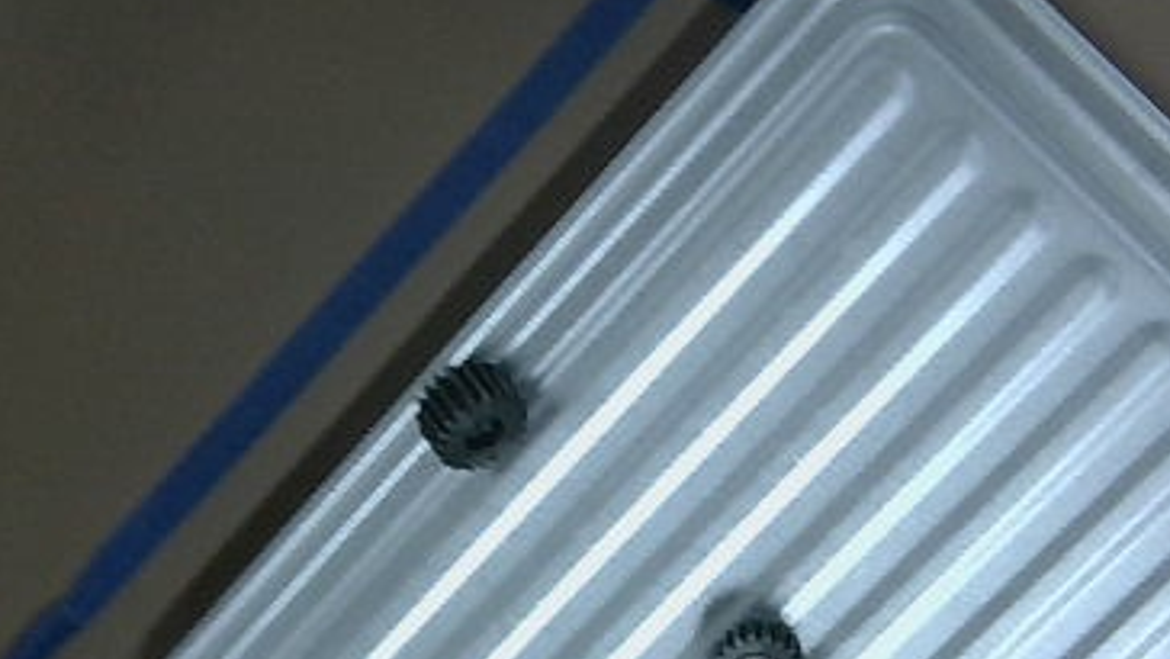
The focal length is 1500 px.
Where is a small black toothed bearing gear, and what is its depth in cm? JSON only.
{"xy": [474, 409], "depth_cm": 30.4}
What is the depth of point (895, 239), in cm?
29.3
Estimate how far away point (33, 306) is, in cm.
30.9
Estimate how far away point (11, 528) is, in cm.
31.7
